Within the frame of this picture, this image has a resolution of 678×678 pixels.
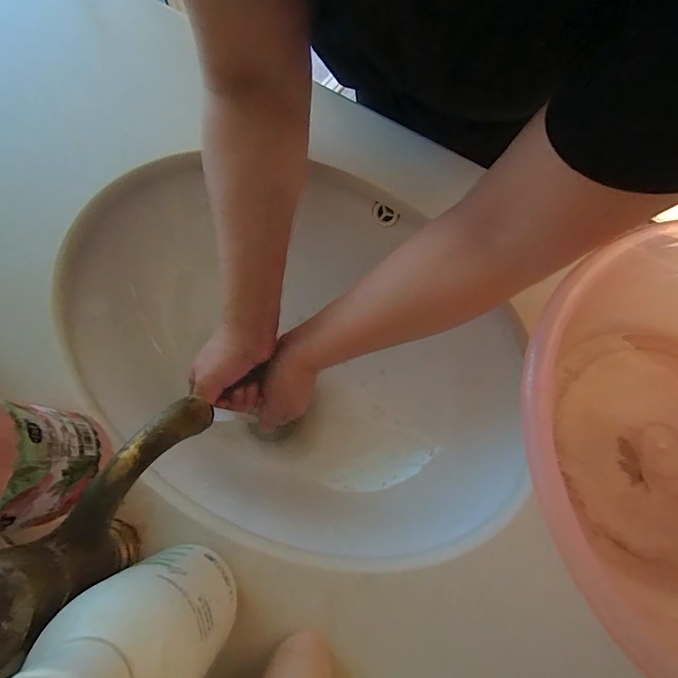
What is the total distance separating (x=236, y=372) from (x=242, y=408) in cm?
4.4

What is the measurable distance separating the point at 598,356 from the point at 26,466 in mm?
432

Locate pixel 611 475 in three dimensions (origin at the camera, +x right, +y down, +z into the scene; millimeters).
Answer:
(217, 109, 287)

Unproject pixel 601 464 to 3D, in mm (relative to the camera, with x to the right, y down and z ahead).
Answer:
(212, 101, 291)

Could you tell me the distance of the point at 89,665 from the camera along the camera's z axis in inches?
5.44

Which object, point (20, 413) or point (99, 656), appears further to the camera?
point (20, 413)

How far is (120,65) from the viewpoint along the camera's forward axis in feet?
2.374

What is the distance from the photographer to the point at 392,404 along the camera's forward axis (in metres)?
0.445

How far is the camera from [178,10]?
77.5cm

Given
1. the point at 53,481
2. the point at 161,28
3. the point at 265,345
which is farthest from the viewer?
the point at 161,28

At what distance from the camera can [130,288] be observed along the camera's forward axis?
40.1cm

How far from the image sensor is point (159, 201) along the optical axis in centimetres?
41.1

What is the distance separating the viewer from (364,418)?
0.447 m

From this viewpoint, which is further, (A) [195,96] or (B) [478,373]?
(A) [195,96]

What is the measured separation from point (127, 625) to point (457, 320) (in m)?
0.269

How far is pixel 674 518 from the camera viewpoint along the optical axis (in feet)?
0.918

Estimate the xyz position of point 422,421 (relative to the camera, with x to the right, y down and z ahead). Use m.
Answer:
(0.098, 0.096, 0.423)

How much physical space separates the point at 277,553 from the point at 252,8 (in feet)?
1.261

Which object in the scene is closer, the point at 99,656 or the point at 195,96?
the point at 99,656

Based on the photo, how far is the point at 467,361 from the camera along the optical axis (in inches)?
16.62

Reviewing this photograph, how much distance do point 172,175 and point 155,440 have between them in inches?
12.95

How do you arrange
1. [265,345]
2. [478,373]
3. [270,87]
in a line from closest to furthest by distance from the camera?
[270,87], [265,345], [478,373]

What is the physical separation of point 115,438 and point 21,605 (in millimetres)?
138
